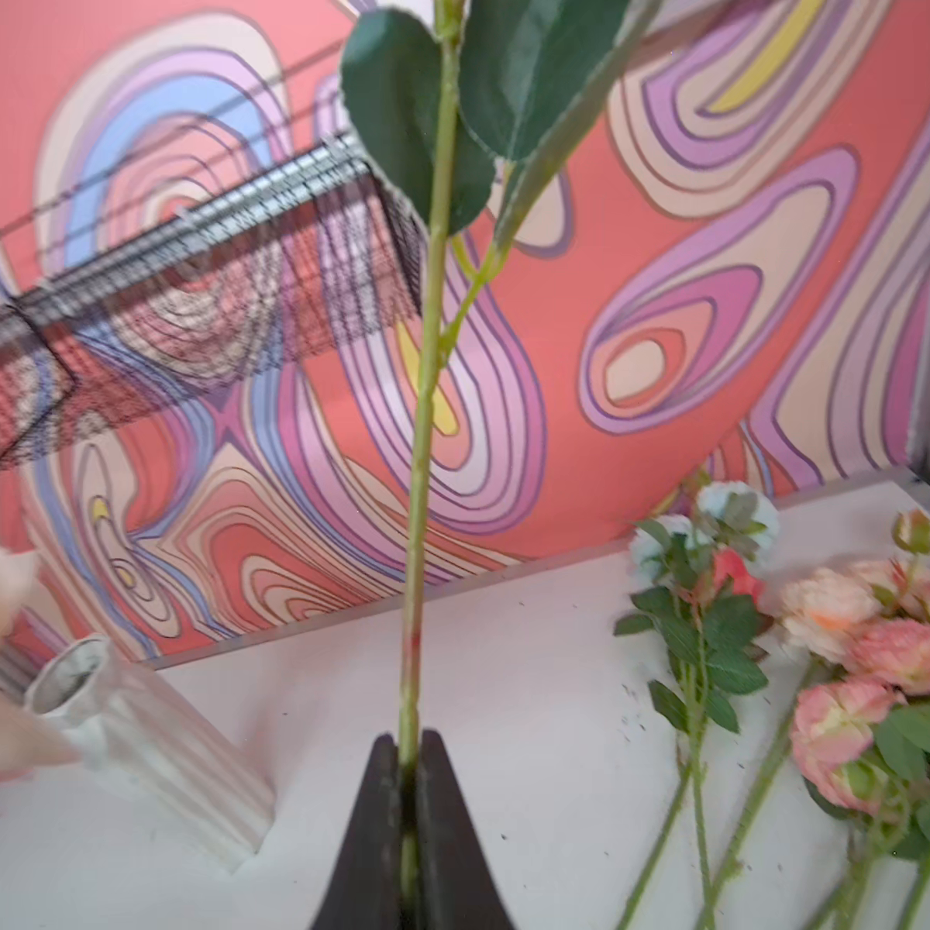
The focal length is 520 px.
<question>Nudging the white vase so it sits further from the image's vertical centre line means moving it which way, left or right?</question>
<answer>left</answer>
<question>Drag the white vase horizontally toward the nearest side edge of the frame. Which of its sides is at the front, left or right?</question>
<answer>left</answer>
